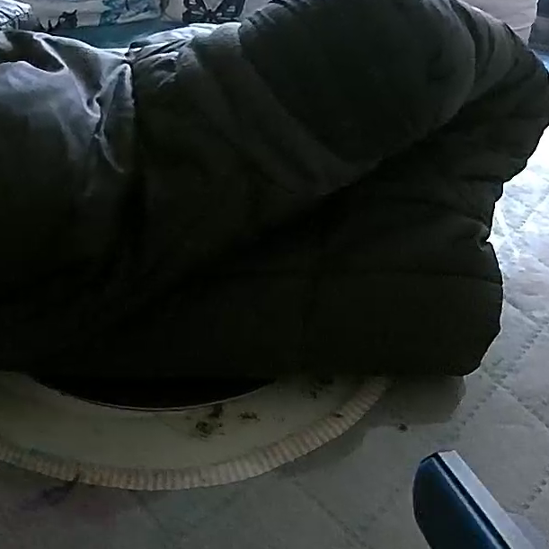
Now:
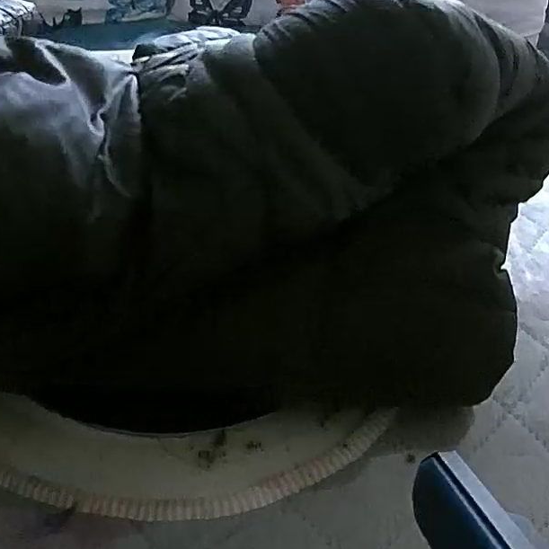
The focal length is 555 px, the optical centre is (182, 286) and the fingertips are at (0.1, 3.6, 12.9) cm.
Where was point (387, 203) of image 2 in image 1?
[370, 182]
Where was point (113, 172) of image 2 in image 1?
[109, 152]
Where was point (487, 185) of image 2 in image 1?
[467, 163]
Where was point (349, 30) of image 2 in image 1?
[327, 15]
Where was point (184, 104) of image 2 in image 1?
[174, 89]
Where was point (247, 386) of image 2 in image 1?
[244, 374]
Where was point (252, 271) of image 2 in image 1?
[242, 247]
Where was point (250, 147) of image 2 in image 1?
[236, 130]
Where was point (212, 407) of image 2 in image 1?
[208, 381]
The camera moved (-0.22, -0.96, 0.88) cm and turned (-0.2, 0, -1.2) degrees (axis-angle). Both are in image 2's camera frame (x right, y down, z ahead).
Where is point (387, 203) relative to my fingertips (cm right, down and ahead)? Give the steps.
Same point in image 1: (370, 182)
Lens distortion: too large to triangulate
Estimated depth ≈ 19.2 cm
Right of the camera ≈ 7.5 cm
Down from the camera ≈ -3.0 cm
From the fingertips = (right, down, depth) - fingertips = (7.5, -3.0, 19.2) - (0.1, 3.6, 12.9) = (7.4, -6.6, 6.3) cm
Between the fingers? no
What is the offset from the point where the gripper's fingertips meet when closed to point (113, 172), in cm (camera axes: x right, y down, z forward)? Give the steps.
Same point in image 1: (109, 152)
Lens distortion: too large to triangulate
Estimated depth ≈ 16.4 cm
Right of the camera = (x - centre x) · depth / focal length = (113 - 182) · 16.4 / 555 = -2.0 cm
Down from the camera = (y - centre y) · depth / focal length = (172 - 286) · 16.4 / 555 = -3.4 cm
From the fingertips = (right, down, depth) - fingertips = (-2.0, -3.4, 16.4) - (0.1, 3.6, 12.9) = (-2.1, -7.0, 3.5) cm
Between the fingers? no
